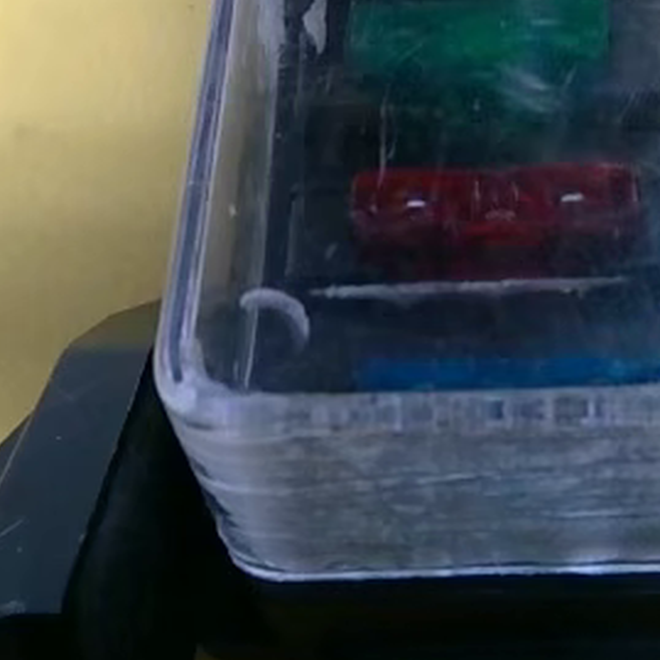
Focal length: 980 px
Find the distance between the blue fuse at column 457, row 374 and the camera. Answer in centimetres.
around 5.6 centimetres

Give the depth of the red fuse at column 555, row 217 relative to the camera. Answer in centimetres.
around 6.3 centimetres

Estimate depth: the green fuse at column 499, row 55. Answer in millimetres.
around 71 millimetres

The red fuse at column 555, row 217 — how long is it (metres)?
around 0.018 metres

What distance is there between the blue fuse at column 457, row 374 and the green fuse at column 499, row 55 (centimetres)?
around 2.7 centimetres

